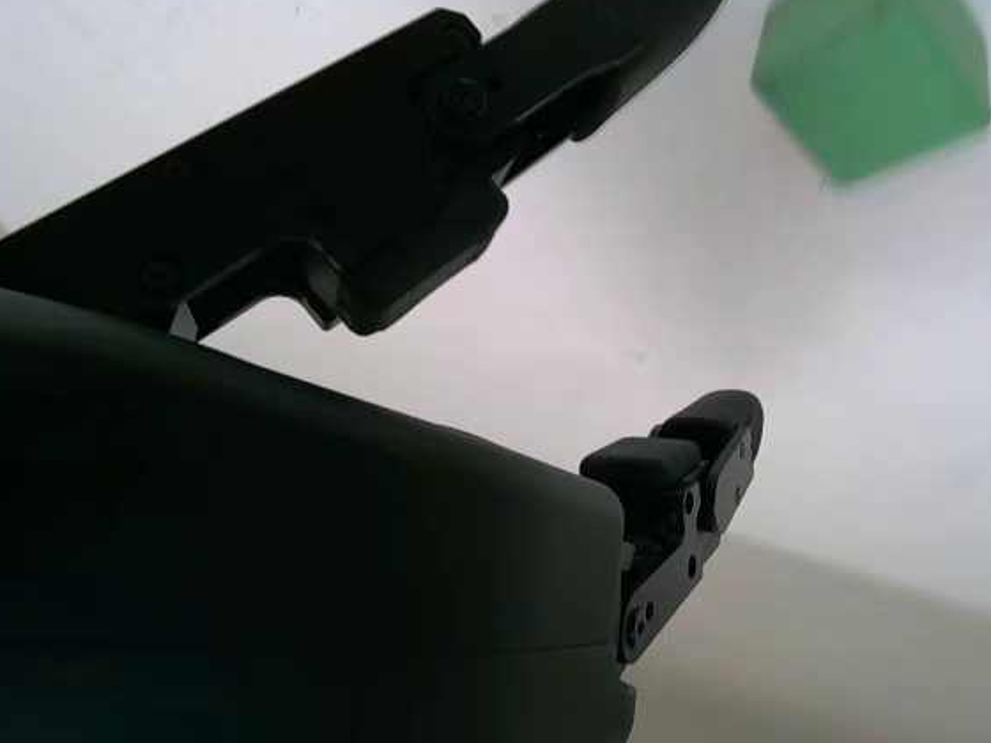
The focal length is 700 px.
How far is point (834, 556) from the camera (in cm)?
59.8
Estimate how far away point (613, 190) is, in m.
0.334
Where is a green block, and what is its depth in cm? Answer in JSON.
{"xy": [873, 52], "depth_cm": 18.8}
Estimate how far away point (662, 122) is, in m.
0.292
